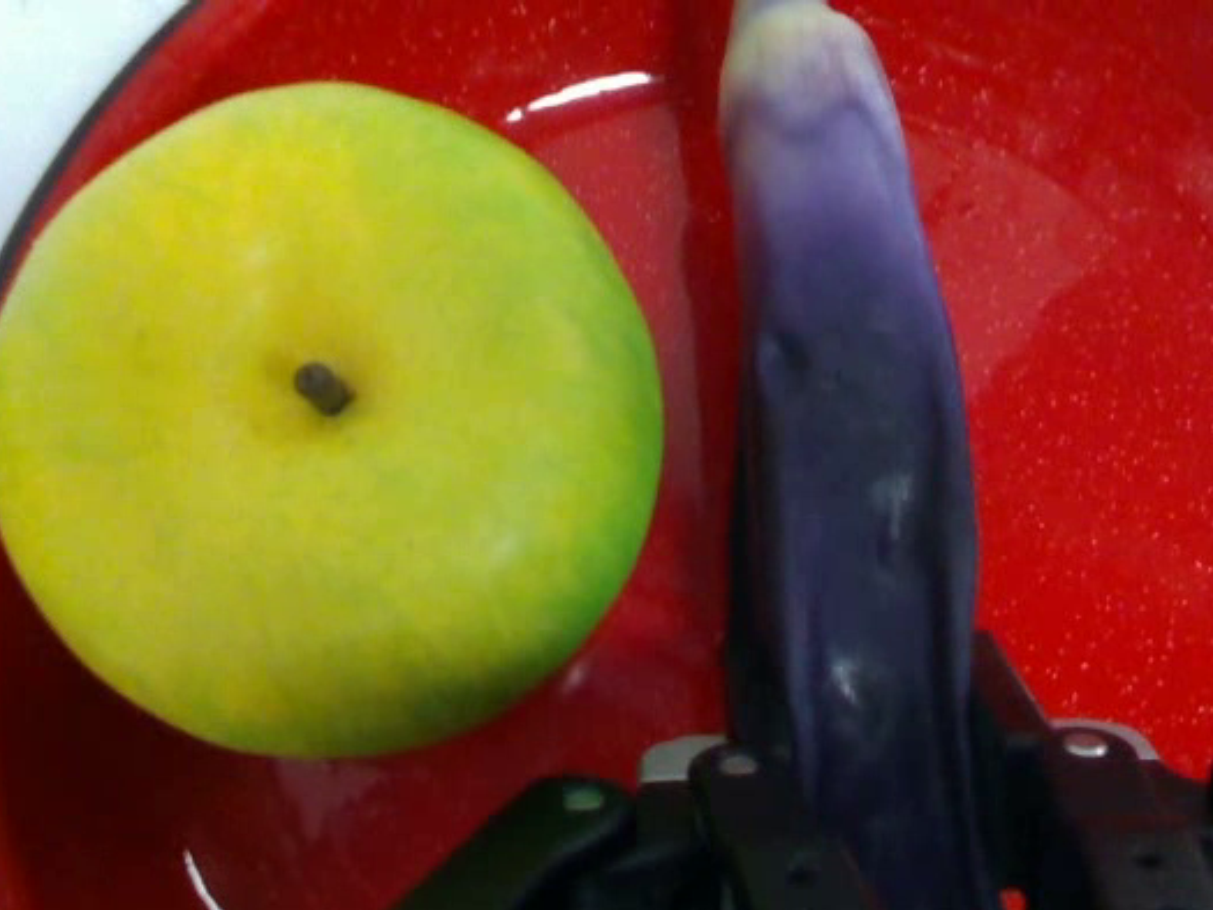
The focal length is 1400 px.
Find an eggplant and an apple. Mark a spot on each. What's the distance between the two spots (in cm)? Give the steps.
Eggplant: at (850, 512), depth: about 17.1 cm
Apple: at (325, 417), depth: about 15.6 cm
Offset in the image plane: about 6.2 cm
Depth offset = 17.1 - 15.6 = 1.5 cm
Total distance = sqrt(offset in the image plane^2 + depth offset^2) = sqrt(6.2^2 + 1.5^2) = 6.4 cm
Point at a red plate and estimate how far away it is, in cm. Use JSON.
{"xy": [1193, 443], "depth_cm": 23.0}
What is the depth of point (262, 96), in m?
0.164
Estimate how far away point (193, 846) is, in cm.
20.2
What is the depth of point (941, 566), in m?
0.170
